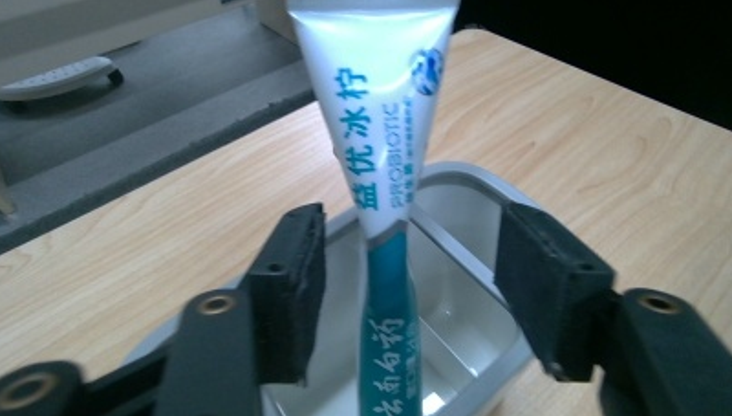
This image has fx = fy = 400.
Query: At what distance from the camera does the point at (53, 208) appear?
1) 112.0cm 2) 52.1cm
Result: 1) 112.0cm
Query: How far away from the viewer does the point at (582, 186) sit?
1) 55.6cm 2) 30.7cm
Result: 2) 30.7cm
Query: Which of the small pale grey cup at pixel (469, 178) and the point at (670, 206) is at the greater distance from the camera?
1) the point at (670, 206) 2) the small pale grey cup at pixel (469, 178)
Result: 1) the point at (670, 206)
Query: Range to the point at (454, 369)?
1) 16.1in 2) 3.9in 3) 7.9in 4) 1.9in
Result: 3) 7.9in
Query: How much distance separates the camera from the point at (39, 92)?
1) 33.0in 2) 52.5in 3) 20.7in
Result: 2) 52.5in
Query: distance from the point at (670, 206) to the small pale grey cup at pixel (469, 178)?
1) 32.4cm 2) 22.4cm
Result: 2) 22.4cm
